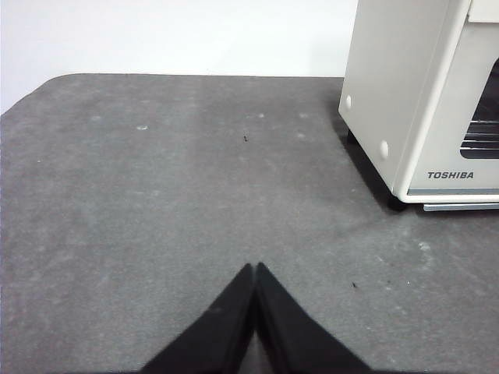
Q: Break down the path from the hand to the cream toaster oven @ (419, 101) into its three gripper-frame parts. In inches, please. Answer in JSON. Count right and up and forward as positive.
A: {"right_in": 5.0, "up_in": 1.4, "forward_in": 7.0}
